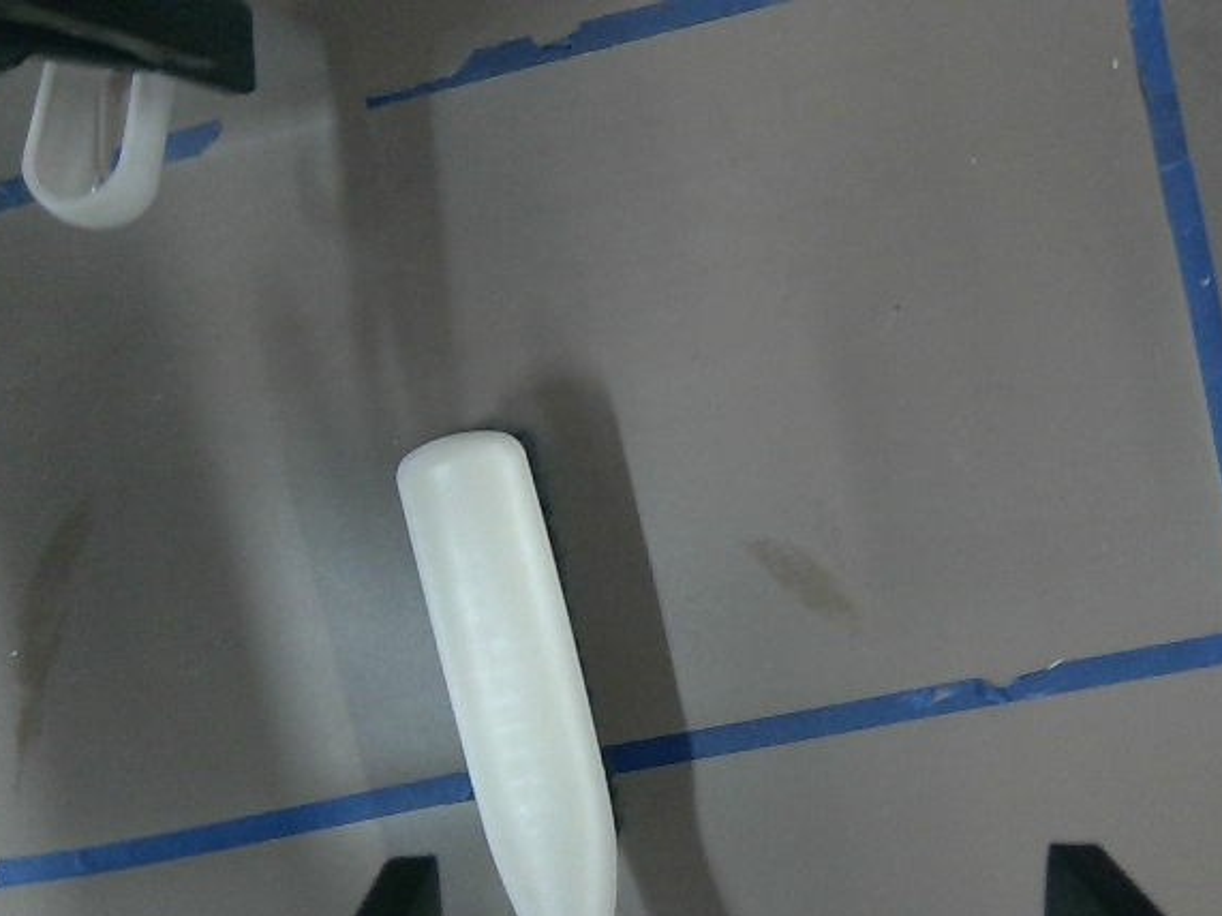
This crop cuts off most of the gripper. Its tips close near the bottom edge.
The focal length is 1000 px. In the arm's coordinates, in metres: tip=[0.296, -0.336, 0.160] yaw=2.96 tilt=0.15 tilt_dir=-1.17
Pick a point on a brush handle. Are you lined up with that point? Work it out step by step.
Brush handle: at (482, 555)
Where the gripper would land: (742, 691)
Offset right in the picture ≈ -0.072 m
Offset up in the picture ≈ 0.050 m
Picture right, in the arm's axes = (cos(yaw), sin(yaw)) = (cos(2.96), sin(2.96)) = (-0.984, 0.181)
Picture up, in the arm's axes = (-sin(yaw), cos(yaw)) = (-0.181, -0.984)
Move = offset right × picture right + offset up × picture up = -0.072 × (-0.984, 0.181) + 0.050 × (-0.181, -0.984) = (0.062, -0.062) m
Target = tip + move = (0.296, -0.336) + (0.062, -0.062) = (0.358, -0.398) m
Distance to move = √(0.062² + (-0.062)²) = 0.088 m
Lined up (within 0.02 m)? 0.088 ≥ 0.02, so no
